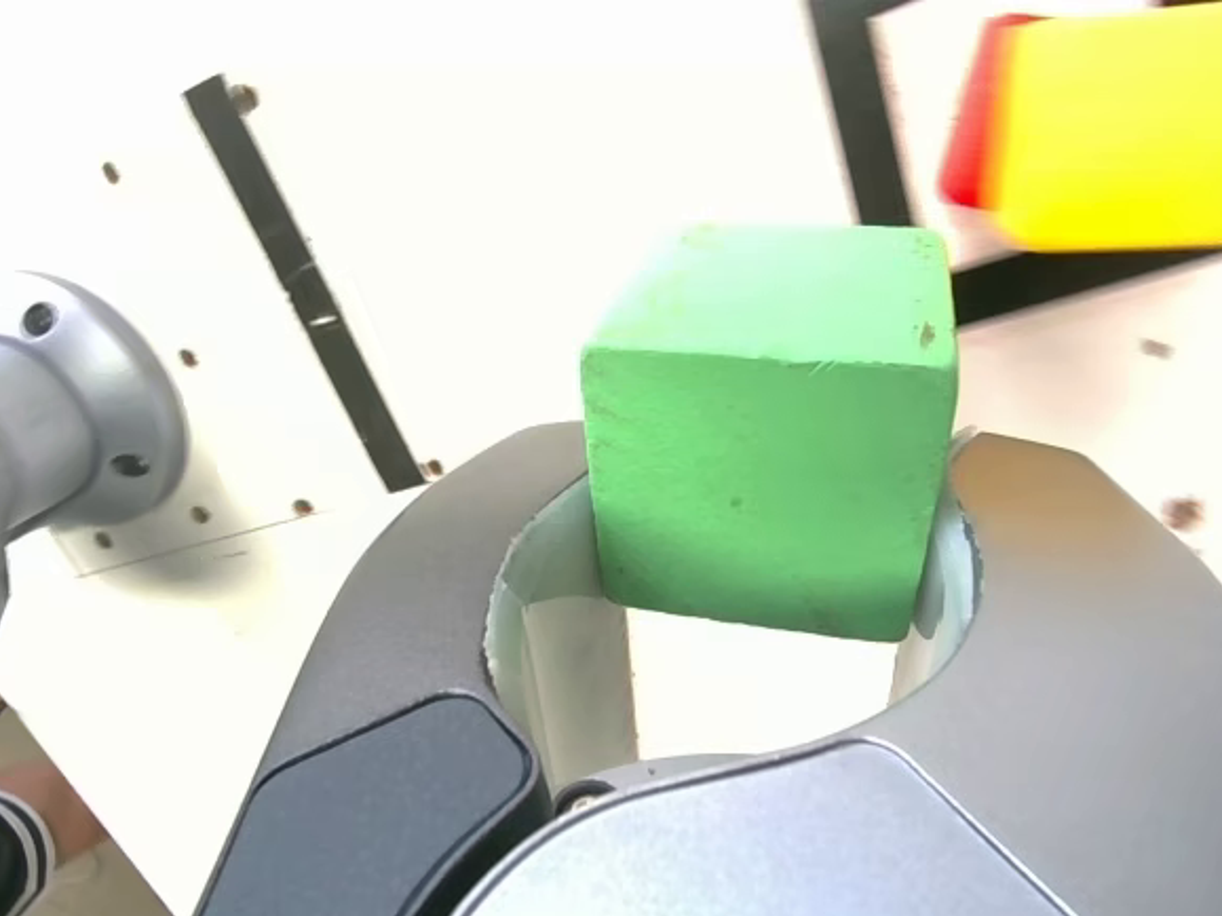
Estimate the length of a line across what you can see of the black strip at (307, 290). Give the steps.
Real size ~ 14.9 cm
Endpoints: (201, 84), (408, 486)
Apparent size = sqrt((408 - 201)**2 + (486 - 84)**2) = 452 px
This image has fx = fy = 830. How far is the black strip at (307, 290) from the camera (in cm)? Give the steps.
Depth = focal length * real size / apparent size = 830 * 14.9 / 452 = 27.4 cm
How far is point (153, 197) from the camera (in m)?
0.28
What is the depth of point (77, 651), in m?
0.41
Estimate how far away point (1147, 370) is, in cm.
23.9
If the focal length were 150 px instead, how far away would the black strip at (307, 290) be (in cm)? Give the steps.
Depth = focal length * real size / apparent size = 150 * 14.9 / 452 = 4.9 cm
